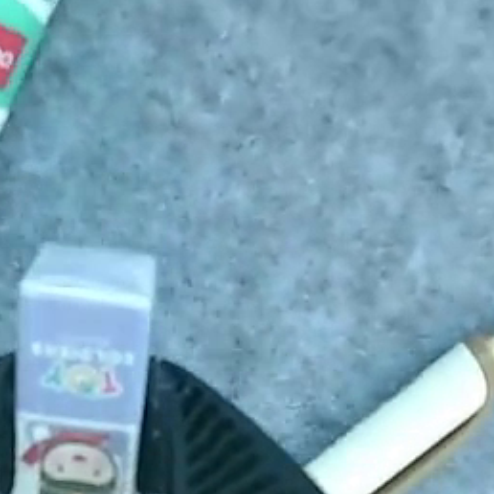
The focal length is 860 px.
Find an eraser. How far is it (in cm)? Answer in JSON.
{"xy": [87, 336], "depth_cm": 10.9}
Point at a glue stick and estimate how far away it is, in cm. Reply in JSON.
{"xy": [8, 10], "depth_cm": 12.7}
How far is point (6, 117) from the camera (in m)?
0.15
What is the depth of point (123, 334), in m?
0.11
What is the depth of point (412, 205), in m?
0.15
